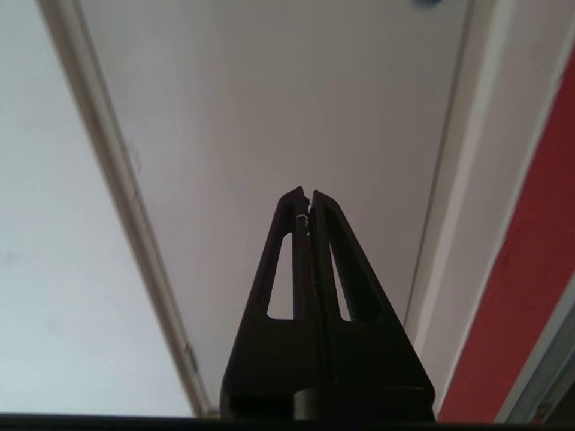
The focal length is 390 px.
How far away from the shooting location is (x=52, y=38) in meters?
0.484

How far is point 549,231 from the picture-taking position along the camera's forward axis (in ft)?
1.895

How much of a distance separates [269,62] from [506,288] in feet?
1.820

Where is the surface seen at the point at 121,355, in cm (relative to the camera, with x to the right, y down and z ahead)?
(-38.6, 32.4, 88.2)

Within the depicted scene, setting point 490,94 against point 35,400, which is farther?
point 35,400

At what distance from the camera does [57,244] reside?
0.679 metres

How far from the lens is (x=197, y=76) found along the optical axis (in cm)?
55.0

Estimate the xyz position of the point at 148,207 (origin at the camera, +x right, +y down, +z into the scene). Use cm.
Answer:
(-24.7, -1.5, 67.7)

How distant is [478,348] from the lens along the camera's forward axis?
81.0cm

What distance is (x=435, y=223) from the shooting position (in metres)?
0.724

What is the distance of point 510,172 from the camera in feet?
2.058

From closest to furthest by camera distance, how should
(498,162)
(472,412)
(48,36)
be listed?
(48,36)
(498,162)
(472,412)

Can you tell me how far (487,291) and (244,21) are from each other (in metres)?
0.647

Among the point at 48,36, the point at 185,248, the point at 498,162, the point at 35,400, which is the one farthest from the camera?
the point at 35,400

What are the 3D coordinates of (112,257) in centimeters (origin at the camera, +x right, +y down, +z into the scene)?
(-32.2, 7.7, 70.2)

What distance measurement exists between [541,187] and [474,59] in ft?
0.700

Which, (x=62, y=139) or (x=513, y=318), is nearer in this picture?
(x=62, y=139)

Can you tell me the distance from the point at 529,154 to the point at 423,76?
0.207 meters

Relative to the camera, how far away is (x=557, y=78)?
0.543 meters

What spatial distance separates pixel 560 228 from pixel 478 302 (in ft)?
0.944

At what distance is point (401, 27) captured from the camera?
526mm

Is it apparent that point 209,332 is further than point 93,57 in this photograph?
Yes

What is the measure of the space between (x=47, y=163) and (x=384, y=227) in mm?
576
